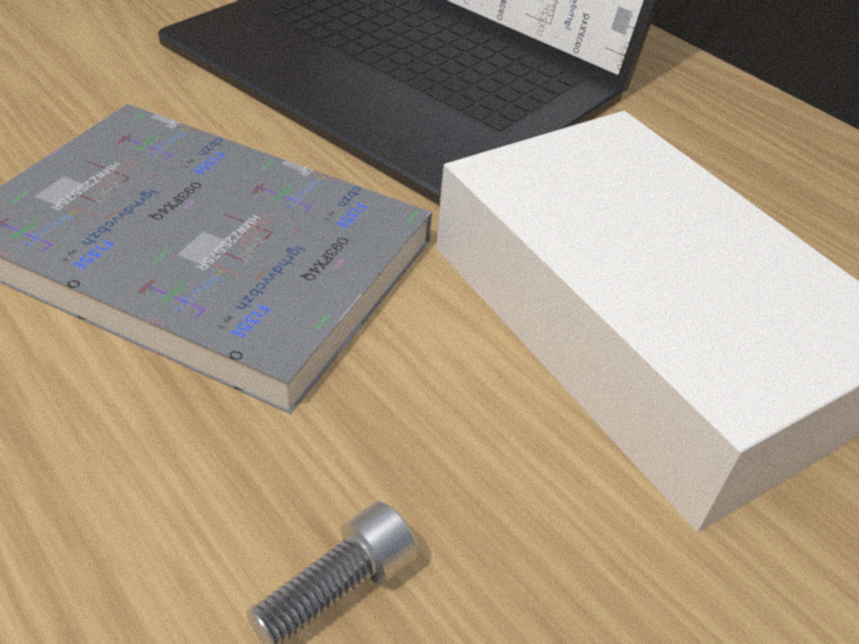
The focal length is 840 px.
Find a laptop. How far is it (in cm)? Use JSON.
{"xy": [422, 71], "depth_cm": 66.8}
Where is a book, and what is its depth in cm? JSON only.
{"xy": [206, 250], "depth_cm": 47.9}
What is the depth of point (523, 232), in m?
0.446
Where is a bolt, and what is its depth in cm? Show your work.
Location: (354, 560)
Edges: (256, 634), (406, 521)
Span in the image = √((406 - 256)² + (634 - 521)²) = 188 px
Physical span ≈ 7.4 cm
Depth = focal length · physical span / span in the image = 840 · 7.4 / 188 = 33.1 cm
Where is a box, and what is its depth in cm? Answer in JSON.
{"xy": [661, 307], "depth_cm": 41.1}
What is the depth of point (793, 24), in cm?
230.8
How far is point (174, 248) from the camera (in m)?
0.479
